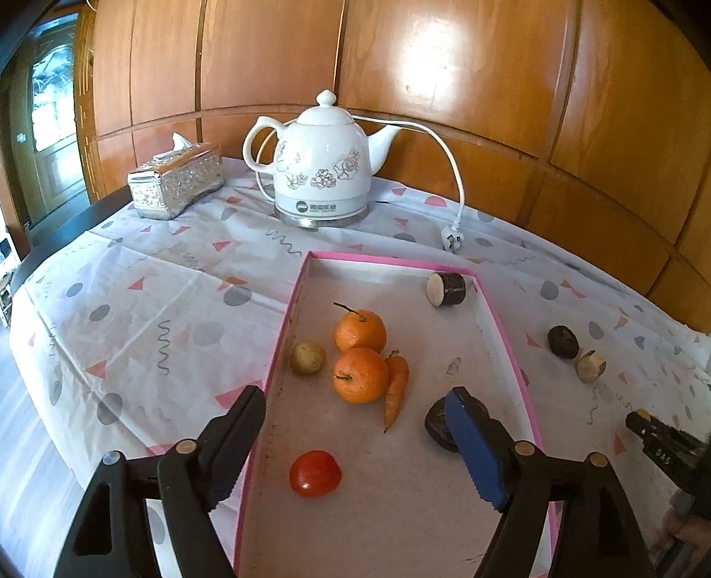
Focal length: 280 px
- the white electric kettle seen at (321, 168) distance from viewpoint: 343 mm.
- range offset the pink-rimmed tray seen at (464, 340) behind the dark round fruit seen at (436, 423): 86 mm.
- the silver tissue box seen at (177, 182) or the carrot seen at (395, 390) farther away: The silver tissue box.
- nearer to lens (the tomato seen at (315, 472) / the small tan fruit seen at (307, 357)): The tomato.
